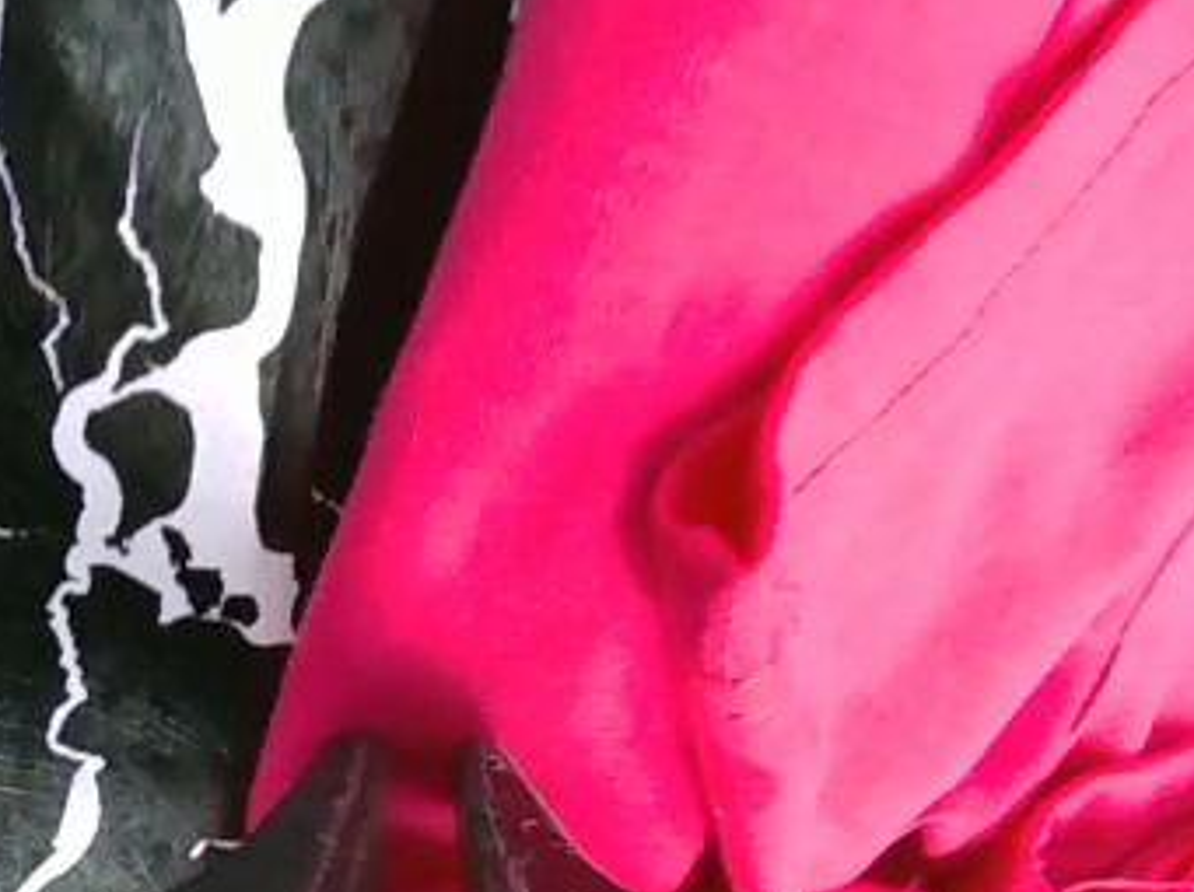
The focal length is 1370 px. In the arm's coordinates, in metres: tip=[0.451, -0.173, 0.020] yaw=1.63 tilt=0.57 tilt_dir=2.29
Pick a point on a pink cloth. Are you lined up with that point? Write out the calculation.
Pink cloth: pixel (964, 407)
Going straight down, the gripper lands at: (411, 770)
Gap right in the picture ≈ 0.059 m
Gap up in the picture ≈ 0.038 m
Picture right, in the arm's axes = (cos(yaw), sin(yaw)) = (cos(1.63), sin(1.63)) = (-0.059, 0.998)
Picture up, in the arm's axes = (-sin(yaw), cos(yaw)) = (-0.998, -0.059)
Move = gap right · picture right + gap up · picture up = 0.059 · (-0.059, 0.998) + 0.038 · (-0.998, -0.059) = (-0.041, 0.057) m
Target = tip + move = (0.451, -0.173) + (-0.041, 0.057) = (0.410, -0.116) m
Length of the move = √((-0.041)² + 0.057²) = 0.070 m
Lined up (within 0.02 m)? 0.070 ≥ 0.02, so no
